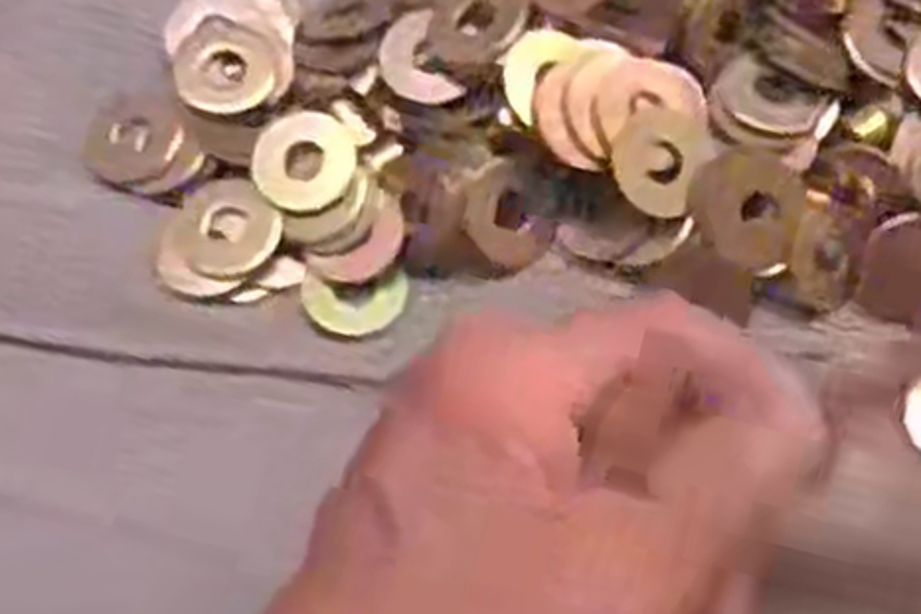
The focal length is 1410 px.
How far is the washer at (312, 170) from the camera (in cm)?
28.4
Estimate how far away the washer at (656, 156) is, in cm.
27.5
